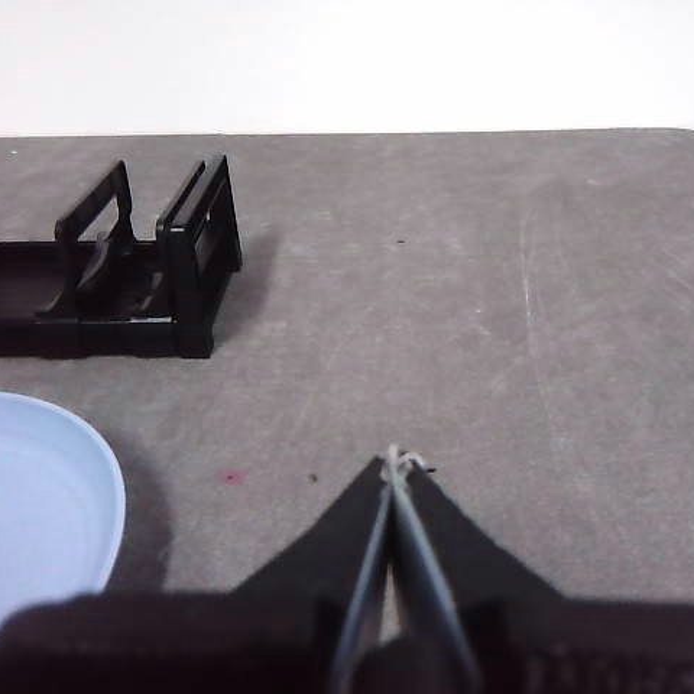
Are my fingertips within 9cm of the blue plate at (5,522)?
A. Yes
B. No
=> B
